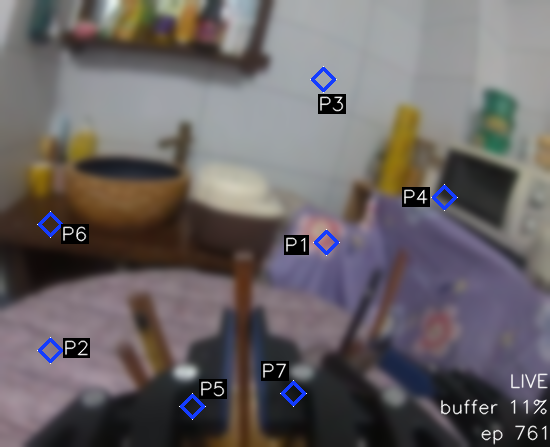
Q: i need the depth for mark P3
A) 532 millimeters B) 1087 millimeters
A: B
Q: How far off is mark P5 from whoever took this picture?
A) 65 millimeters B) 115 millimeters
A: A
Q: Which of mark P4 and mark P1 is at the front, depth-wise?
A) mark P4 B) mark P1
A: B
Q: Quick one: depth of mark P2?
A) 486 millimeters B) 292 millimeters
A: B
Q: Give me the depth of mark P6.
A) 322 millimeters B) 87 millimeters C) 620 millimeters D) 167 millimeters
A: C
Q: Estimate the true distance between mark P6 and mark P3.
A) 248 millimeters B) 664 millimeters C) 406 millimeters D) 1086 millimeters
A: D
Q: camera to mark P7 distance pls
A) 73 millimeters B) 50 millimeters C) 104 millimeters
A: A
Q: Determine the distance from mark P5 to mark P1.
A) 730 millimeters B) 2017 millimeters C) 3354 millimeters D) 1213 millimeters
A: A
